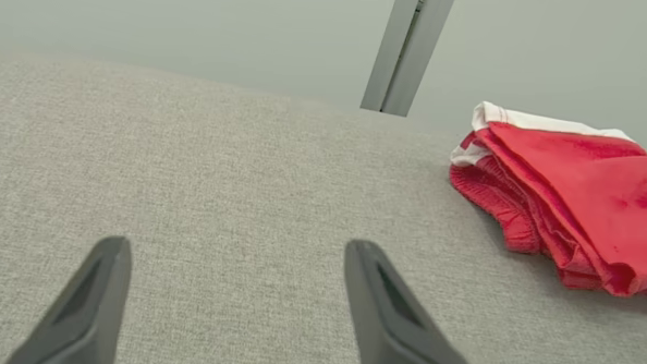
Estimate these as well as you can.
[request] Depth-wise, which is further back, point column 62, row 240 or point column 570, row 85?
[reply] point column 570, row 85
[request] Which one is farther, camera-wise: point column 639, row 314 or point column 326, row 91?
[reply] point column 326, row 91
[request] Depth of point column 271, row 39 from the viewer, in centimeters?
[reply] 78.9
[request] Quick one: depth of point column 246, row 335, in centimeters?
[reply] 23.2
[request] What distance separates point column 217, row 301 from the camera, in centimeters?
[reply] 24.3
